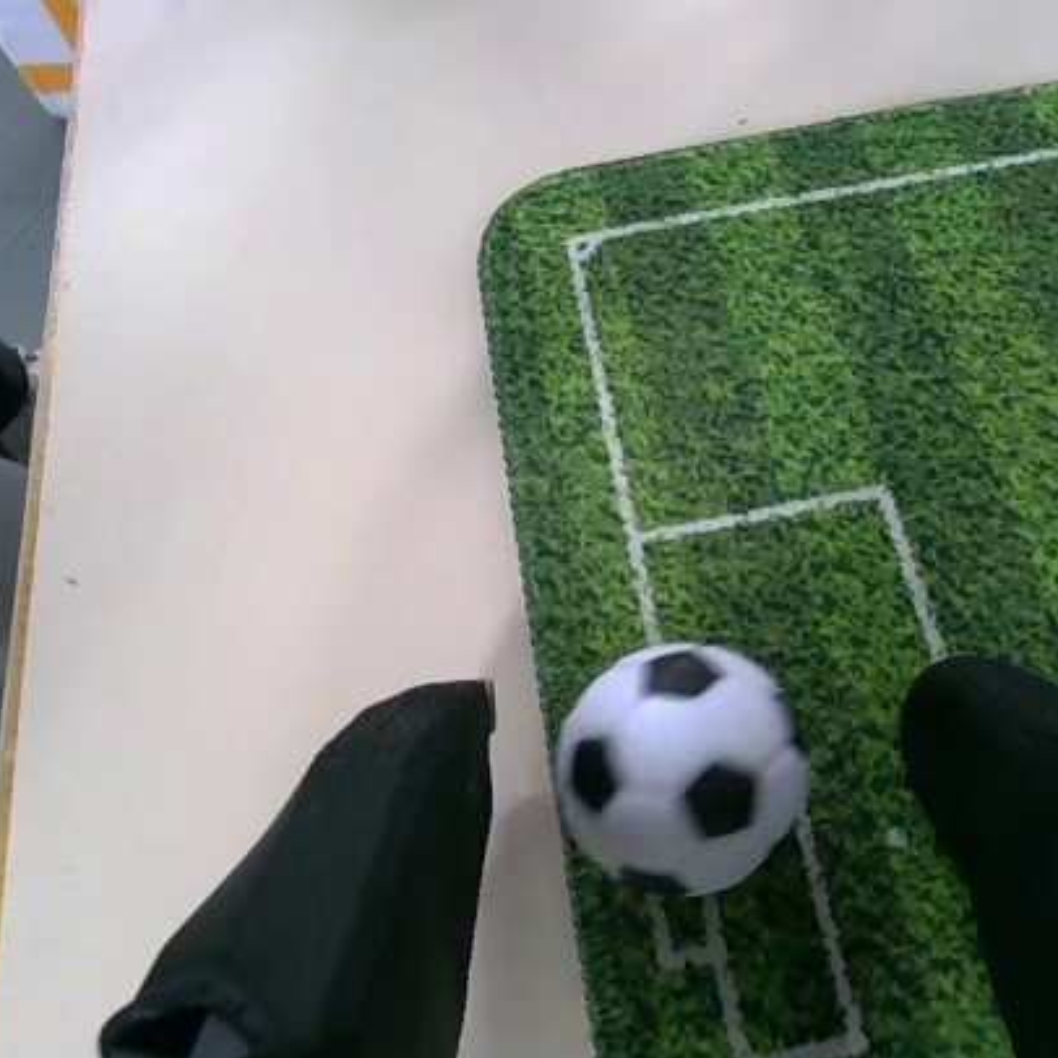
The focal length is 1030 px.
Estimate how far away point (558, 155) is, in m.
0.148
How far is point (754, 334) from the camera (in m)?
0.131
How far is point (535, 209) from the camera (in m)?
0.141
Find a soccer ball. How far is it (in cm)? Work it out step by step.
Location: (681, 757)
Edges: (592, 857), (770, 679)
Size in the image = sqrt((770 - 592)^2 + (857 - 679)^2) = 252 px
Physical size ≈ 2.2 cm
Distance from the camera = focal length * physical size / size in the image = 1030 * 2.2 / 252 = 9.0 cm
